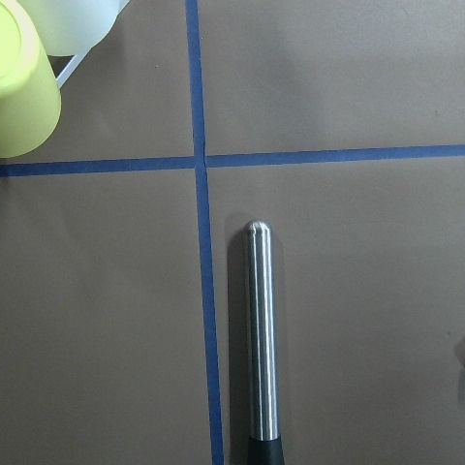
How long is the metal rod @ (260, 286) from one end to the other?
173 mm
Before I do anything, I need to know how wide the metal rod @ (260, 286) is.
20 mm
